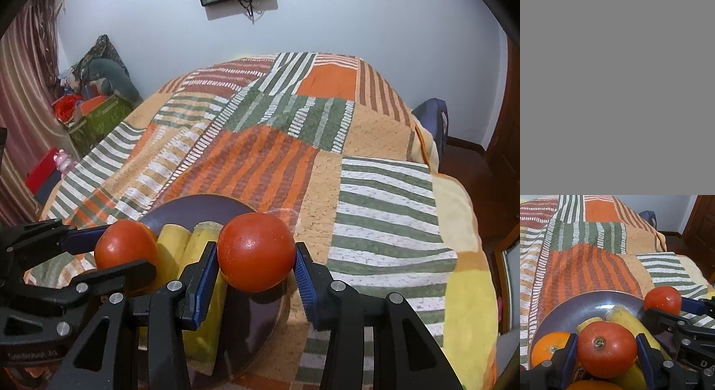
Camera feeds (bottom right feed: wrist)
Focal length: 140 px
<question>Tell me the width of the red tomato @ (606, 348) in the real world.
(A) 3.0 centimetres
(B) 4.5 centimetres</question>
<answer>B</answer>
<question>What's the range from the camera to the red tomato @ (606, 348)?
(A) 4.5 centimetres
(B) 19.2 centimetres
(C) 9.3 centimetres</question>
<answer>C</answer>
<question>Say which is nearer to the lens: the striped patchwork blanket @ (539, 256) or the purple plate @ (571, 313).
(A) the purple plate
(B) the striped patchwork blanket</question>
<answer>A</answer>
